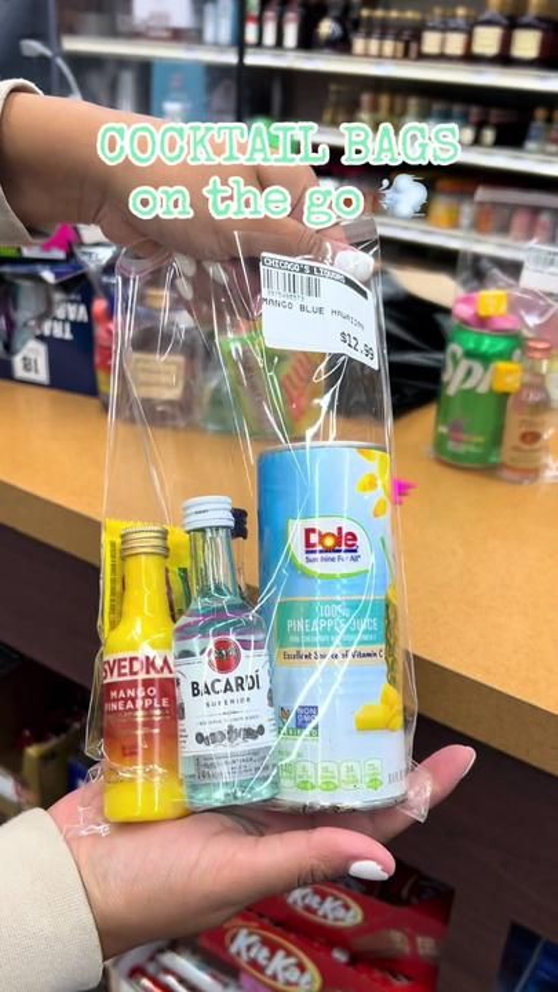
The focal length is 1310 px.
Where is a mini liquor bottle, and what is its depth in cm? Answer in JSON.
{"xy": [221, 673], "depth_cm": 48.6}
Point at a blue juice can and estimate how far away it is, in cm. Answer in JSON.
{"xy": [332, 624], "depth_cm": 49.6}
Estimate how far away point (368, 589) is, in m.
0.504
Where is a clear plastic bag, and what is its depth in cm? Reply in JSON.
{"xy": [312, 561], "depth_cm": 50.0}
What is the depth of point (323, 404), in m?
0.569
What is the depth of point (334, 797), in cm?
48.6
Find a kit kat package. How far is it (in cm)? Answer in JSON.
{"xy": [365, 926], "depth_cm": 71.2}
